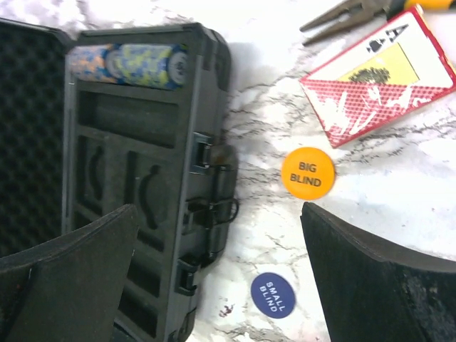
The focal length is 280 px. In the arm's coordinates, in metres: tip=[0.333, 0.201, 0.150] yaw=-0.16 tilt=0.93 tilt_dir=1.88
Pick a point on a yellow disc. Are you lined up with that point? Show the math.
Yellow disc: pixel (308, 167)
Going straight down, the gripper lands at: (297, 184)
Error right in the image ≈ 0.010 m
Error up in the image ≈ 0.015 m
Image right, in the arm's axes = (cos(yaw), sin(yaw)) = (cos(-0.16), sin(-0.16)) = (0.987, -0.159)
Image up, in the arm's axes = (-sin(yaw), cos(yaw)) = (0.159, 0.987)
Move = error right × image right + error up × image up = 0.010 × (0.987, -0.159) + 0.015 × (0.159, 0.987) = (0.012, 0.013) m
Goal = tip + move = (0.333, 0.201) + (0.012, 0.013) = (0.345, 0.214) m
Distance to move = √(0.012² + 0.013²) = 0.018 m
Lined up (within 0.02 m)? 0.018 < 0.02, so yes
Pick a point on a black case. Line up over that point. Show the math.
Black case: pixel (144, 147)
Going straight down, the gripper lands at: (297, 184)
Error right in the image ≈ -0.134 m
Error up in the image ≈ 0.036 m
Image right, in the arm's axes = (cos(yaw), sin(yaw)) = (cos(-0.16), sin(-0.16)) = (0.987, -0.159)
Image up, in the arm's axes = (-sin(yaw), cos(yaw)) = (0.159, 0.987)
Move = error right × image right + error up × image up = -0.134 × (0.987, -0.159) + 0.036 × (0.159, 0.987) = (-0.127, 0.057) m
Goal = tip + move = (0.333, 0.201) + (-0.127, 0.057) = (0.206, 0.258) m
Distance to move = √((-0.127)² + 0.057²) = 0.139 m
Lined up already (within 0.02 m)? 0.139 ≥ 0.02, so no
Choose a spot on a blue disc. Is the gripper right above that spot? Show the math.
Blue disc: pixel (273, 295)
Going straight down, the gripper lands at: (297, 184)
Error right in the image ≈ -0.028 m
Error up in the image ≈ -0.118 m
Image right, in the arm's axes = (cos(yaw), sin(yaw)) = (cos(-0.16), sin(-0.16)) = (0.987, -0.159)
Image up, in the arm's axes = (-sin(yaw), cos(yaw)) = (0.159, 0.987)
Move = error right × image right + error up × image up = -0.028 × (0.987, -0.159) + (-0.118) × (0.159, 0.987) = (-0.046, -0.112) m
Goal = tip + move = (0.333, 0.201) + (-0.046, -0.112) = (0.287, 0.089) m
Distance to move = √((-0.046)² + (-0.112)²) = 0.121 m
Lined up (within 0.02 m)? 0.121 ≥ 0.02, so no
